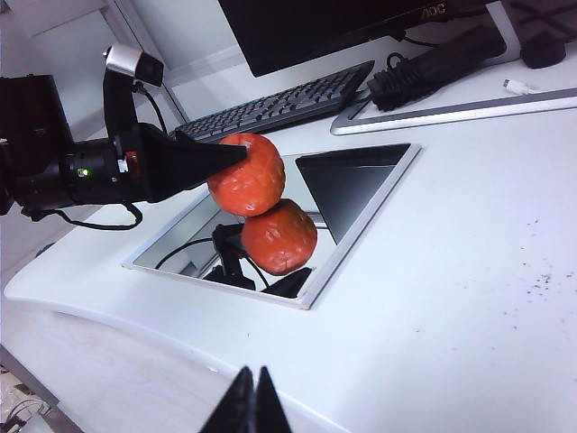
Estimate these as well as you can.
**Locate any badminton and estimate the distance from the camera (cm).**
Badminton not visible

**If I'm looking through this camera, how far away is the orange located at (248, 174)? Answer in cm. Number only.**
34.5

**What's the depth of the keyboard located at (280, 103) in this frame? Answer in cm. Number only.**
62.8

